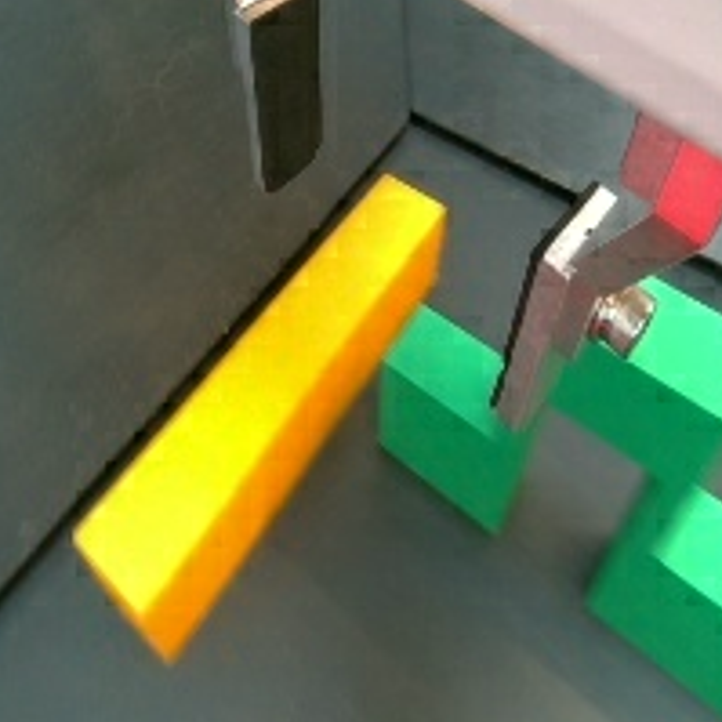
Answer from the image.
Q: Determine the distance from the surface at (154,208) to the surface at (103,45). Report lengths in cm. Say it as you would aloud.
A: six centimetres
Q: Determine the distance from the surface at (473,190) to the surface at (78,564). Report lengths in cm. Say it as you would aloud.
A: twenty-seven centimetres
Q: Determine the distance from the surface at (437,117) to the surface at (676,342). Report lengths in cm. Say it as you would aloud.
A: twenty-six centimetres
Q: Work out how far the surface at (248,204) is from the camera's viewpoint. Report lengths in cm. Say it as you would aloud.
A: thirty centimetres
